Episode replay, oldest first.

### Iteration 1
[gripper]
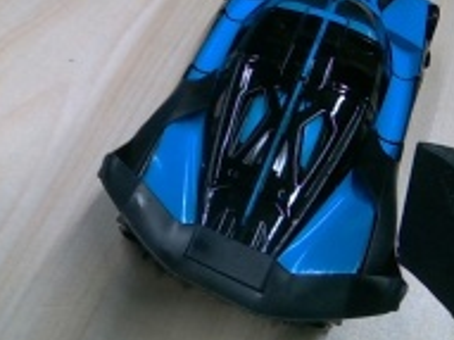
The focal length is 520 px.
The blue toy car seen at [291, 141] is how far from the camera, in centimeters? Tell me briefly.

Somewhere near 13.3 centimetres.


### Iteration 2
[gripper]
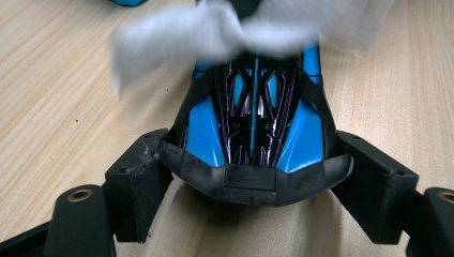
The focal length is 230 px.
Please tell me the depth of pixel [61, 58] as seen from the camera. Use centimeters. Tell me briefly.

Roughly 16.3 centimetres from the viewpoint.


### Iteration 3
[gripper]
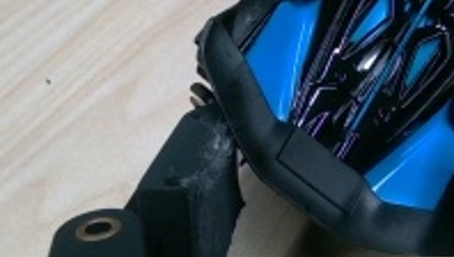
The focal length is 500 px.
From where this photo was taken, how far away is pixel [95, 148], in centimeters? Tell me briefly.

The camera is 15.2 centimetres from pixel [95, 148].

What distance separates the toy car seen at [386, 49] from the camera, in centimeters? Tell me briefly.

About 9.4 centimetres from the camera.


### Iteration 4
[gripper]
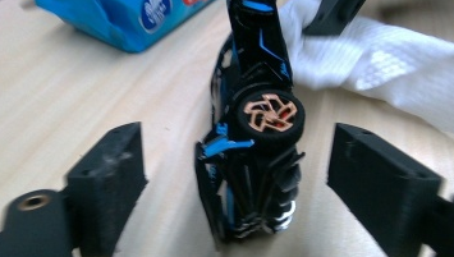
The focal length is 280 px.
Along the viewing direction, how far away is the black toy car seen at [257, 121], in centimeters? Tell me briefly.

About 7.7 centimetres.

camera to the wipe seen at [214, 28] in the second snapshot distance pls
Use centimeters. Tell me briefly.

Its depth is about 8.2 centimetres.

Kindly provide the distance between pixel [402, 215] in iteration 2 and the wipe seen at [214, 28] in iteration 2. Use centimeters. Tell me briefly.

Around 8.2 centimetres.

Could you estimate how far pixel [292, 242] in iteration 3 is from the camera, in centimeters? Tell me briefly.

It's about 12.8 centimetres away.

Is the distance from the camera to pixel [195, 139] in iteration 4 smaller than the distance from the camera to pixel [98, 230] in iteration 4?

No.

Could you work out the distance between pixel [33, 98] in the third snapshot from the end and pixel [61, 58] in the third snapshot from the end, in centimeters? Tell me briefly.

3.6 centimetres or so.

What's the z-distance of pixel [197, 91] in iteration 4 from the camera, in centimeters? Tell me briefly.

Pixel [197, 91] in iteration 4 sits about 19.8 centimetres away.

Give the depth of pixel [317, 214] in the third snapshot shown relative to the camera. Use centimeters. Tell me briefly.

About 7.9 centimetres from the camera.

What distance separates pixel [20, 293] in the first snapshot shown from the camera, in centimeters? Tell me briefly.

Its depth is about 12.9 centimetres.

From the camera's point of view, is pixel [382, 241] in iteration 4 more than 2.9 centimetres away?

Yes.

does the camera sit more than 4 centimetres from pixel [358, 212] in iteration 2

Yes.

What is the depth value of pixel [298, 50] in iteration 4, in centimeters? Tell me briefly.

Close to 15.4 centimetres.

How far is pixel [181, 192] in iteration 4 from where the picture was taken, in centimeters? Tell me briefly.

About 14.7 centimetres from the camera.

